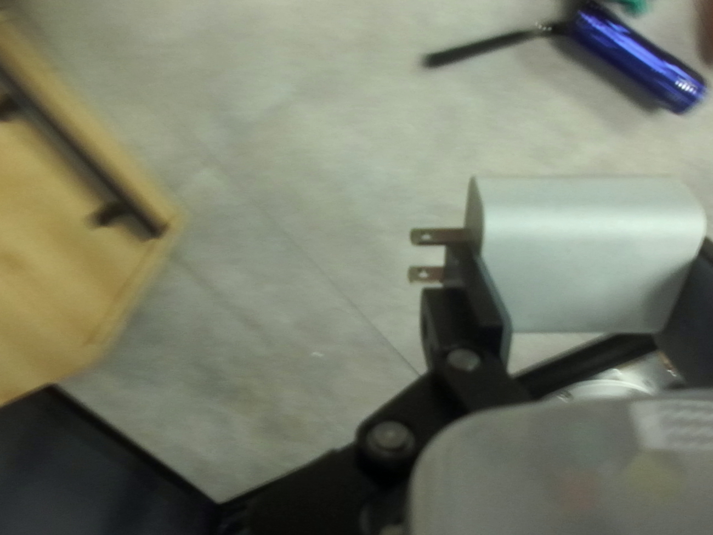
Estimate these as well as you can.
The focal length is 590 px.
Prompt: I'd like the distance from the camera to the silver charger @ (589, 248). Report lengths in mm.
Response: Estimated at 135 millimetres.

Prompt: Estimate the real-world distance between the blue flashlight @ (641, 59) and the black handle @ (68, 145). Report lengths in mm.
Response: Best guess: 325 millimetres.

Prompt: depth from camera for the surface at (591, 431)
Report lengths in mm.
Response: I'd estimate 77 millimetres.

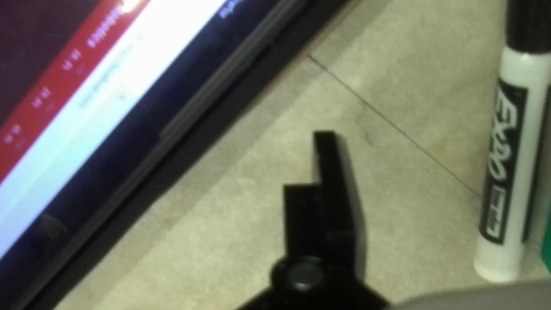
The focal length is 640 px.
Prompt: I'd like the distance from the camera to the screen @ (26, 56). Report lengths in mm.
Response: Estimated at 187 millimetres.

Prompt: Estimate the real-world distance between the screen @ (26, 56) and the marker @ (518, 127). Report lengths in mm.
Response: Best guess: 152 millimetres.

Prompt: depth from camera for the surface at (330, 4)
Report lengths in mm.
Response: I'd estimate 178 millimetres.

